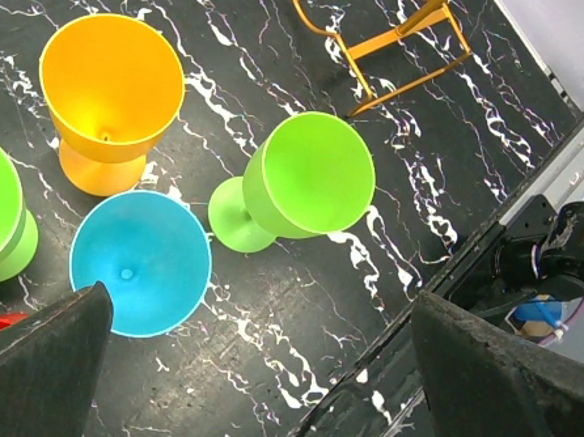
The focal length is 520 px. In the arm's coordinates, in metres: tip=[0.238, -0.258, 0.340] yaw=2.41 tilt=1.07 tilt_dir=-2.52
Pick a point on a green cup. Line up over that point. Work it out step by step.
Green cup: pixel (307, 185)
Spot straight below the gripper: (147, 308)
Offset right in the picture ≈ 0.121 m
Offset up in the picture ≈ 0.098 m
Picture right, in the arm's axes = (cos(yaw), sin(yaw)) = (cos(2.41), sin(2.41)) = (-0.744, 0.668)
Picture up, in the arm's axes = (-sin(yaw), cos(yaw)) = (-0.668, -0.744)
Move = offset right · picture right + offset up · picture up = 0.121 · (-0.744, 0.668) + 0.098 · (-0.668, -0.744) = (-0.155, 0.008) m
Goal = tip + move = (0.238, -0.258) + (-0.155, 0.008) = (0.083, -0.250) m
Distance to move = √((-0.155)² + 0.008²) = 0.155 m
Lined up before moving (within 0.02 m)? 0.155 ≥ 0.02, so no
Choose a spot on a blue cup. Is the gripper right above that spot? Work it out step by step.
Blue cup: pixel (140, 244)
Spot straight below the gripper: (147, 308)
Offset right in the picture ≈ -0.003 m
Offset up in the picture ≈ 0.047 m
Picture right, in the arm's axes = (cos(yaw), sin(yaw)) = (cos(2.41), sin(2.41)) = (-0.744, 0.668)
Picture up, in the arm's axes = (-sin(yaw), cos(yaw)) = (-0.668, -0.744)
Move = offset right · picture right + offset up · picture up = -0.003 · (-0.744, 0.668) + 0.047 · (-0.668, -0.744) = (-0.029, -0.037) m
Goal = tip + move = (0.238, -0.258) + (-0.029, -0.037) = (0.209, -0.295) m
Distance to move = √((-0.029)² + (-0.037)²) = 0.047 m
Lined up (within 0.02 m)? 0.047 ≥ 0.02, so no
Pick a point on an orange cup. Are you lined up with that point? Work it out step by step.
Orange cup: pixel (111, 73)
Spot straight below the gripper: (147, 308)
Offset right in the picture ≈ -0.032 m
Offset up in the picture ≈ 0.158 m
Picture right, in the arm's axes = (cos(yaw), sin(yaw)) = (cos(2.41), sin(2.41)) = (-0.744, 0.668)
Picture up, in the arm's axes = (-sin(yaw), cos(yaw)) = (-0.668, -0.744)
Move = offset right · picture right + offset up · picture up = -0.032 · (-0.744, 0.668) + 0.158 · (-0.668, -0.744) = (-0.082, -0.139) m
Goal = tip + move = (0.238, -0.258) + (-0.082, -0.139) = (0.156, -0.397) m
Distance to move = √((-0.082)² + (-0.139)²) = 0.161 m
Lined up (within 0.02 m)? 0.161 ≥ 0.02, so no
